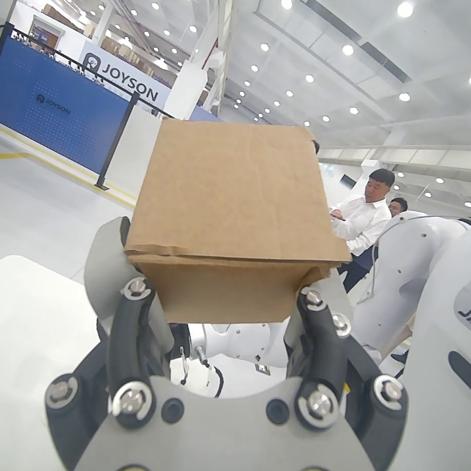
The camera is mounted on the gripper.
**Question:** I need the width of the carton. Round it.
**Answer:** Roughly 8 centimeters.

